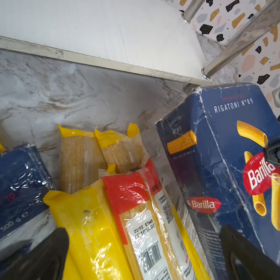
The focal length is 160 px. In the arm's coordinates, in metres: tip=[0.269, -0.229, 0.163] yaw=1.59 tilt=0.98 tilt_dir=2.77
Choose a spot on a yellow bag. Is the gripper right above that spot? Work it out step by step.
Yellow bag: pixel (88, 230)
Where the gripper would land: (97, 230)
Gap right in the image ~ -0.010 m
Gap up in the image ~ 0.000 m
Image right, in the arm's axes = (cos(yaw), sin(yaw)) = (cos(1.59), sin(1.59)) = (-0.019, 1.000)
Image up, in the arm's axes = (-sin(yaw), cos(yaw)) = (-1.000, -0.019)
Move = gap right * image right + gap up * image up = -0.010 * (-0.019, 1.000) + 0.000 * (-1.000, -0.019) = (0.000, -0.010) m
New position = tip + move = (0.269, -0.229) + (0.000, -0.010) = (0.269, -0.239) m
Length of the move = sqrt(0.000**2 + (-0.010)**2) = 0.010 m
Lined up (within 0.02 m)? 0.010 < 0.02, so yes
